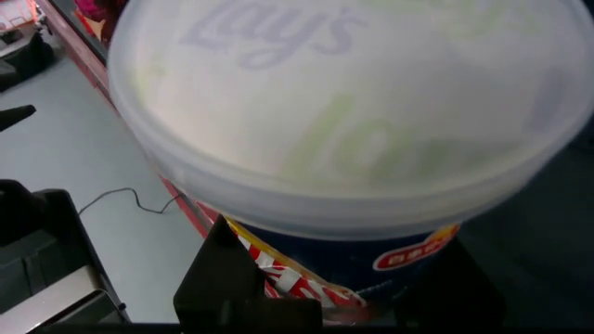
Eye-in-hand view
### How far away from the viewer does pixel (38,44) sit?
214.9 cm

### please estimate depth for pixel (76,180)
161.3 cm

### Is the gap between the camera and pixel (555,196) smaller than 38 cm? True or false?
true

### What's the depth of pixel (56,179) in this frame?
164.8 cm

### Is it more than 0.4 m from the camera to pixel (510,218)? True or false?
false

